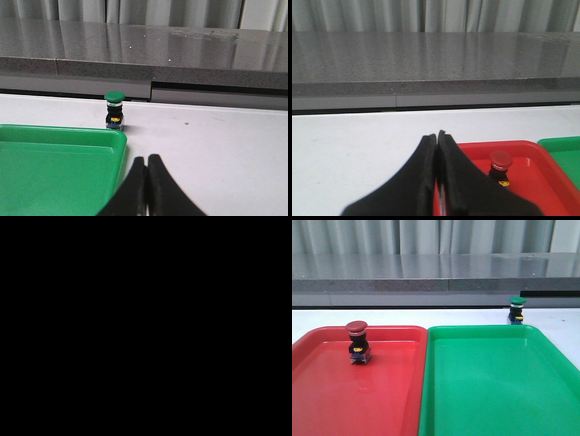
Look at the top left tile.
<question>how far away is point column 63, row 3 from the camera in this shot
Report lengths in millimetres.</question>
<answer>Depth: 1083mm.</answer>
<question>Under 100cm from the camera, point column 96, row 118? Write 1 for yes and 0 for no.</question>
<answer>1</answer>
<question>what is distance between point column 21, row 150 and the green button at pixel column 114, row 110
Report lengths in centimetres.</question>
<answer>I get 17.4cm.</answer>
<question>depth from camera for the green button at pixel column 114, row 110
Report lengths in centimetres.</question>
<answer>Close to 46.4cm.</answer>
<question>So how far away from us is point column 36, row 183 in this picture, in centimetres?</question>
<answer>I'd say 37.2cm.</answer>
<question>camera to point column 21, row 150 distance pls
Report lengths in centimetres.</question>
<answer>Its depth is about 43.9cm.</answer>
